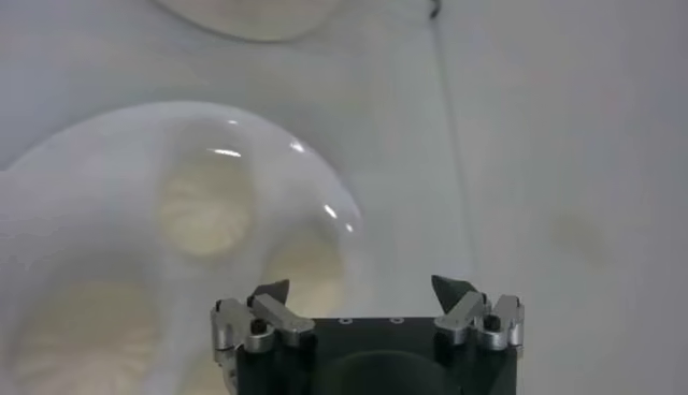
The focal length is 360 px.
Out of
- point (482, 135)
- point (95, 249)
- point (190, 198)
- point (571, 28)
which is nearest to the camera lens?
point (95, 249)

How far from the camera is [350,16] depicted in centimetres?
45.6

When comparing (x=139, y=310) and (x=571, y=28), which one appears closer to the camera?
(x=139, y=310)

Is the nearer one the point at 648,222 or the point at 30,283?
the point at 30,283

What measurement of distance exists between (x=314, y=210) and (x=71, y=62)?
0.752ft

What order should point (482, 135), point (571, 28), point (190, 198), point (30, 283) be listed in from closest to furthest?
point (30, 283)
point (190, 198)
point (571, 28)
point (482, 135)

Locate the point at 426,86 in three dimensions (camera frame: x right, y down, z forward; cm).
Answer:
(11.4, -16.8, 51.9)

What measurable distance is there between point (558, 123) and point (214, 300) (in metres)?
0.420

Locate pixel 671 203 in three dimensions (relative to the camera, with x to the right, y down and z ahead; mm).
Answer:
(310, 2, 339)

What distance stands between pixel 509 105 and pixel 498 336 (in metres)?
0.401

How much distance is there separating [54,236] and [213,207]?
109mm

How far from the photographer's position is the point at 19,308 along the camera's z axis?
22.2 centimetres

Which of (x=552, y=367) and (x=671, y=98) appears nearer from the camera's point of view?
(x=671, y=98)

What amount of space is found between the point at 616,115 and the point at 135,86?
467 millimetres

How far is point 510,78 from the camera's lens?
469mm

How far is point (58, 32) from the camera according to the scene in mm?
269

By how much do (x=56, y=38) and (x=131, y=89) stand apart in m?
0.058

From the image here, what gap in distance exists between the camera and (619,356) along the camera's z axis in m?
0.374

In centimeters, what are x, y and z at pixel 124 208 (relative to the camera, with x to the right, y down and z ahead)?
(-16.9, 0.5, 26.7)

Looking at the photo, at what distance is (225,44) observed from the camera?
0.347m

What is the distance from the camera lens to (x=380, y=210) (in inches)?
16.76

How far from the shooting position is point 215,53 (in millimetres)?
340

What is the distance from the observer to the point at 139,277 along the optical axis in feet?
0.874
